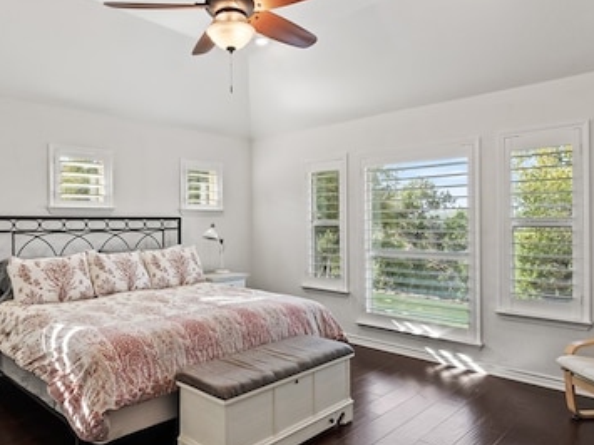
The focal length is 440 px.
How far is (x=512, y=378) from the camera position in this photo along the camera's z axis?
13.8ft

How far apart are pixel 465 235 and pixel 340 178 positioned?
61.6 inches

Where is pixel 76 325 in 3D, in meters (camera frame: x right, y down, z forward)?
(-1.45, 0.67, 2.76)

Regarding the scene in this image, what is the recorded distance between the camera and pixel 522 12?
3.50 meters

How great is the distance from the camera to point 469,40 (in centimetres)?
385

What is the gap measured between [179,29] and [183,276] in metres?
2.44

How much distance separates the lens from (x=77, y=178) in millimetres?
4450

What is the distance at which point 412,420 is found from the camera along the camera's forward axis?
129 inches

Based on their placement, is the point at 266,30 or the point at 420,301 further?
the point at 420,301

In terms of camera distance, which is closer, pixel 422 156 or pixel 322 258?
pixel 422 156

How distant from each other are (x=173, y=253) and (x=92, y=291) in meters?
1.04

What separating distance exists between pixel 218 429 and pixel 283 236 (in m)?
3.75

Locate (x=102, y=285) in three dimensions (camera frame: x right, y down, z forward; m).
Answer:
(-1.81, 0.58, 3.93)

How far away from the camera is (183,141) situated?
549 cm

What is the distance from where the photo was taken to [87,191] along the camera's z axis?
452 cm

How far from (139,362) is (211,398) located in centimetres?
50

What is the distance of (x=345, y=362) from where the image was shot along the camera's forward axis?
3171 mm

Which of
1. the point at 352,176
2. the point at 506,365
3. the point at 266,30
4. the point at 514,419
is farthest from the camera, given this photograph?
the point at 352,176

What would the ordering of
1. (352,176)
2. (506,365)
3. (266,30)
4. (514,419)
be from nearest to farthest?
1. (266,30)
2. (514,419)
3. (506,365)
4. (352,176)

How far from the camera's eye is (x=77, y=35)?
3.67 m

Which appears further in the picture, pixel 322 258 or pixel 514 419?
pixel 322 258

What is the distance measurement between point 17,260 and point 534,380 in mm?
4578

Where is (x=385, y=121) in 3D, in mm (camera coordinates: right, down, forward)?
(940, -1115, 5010)
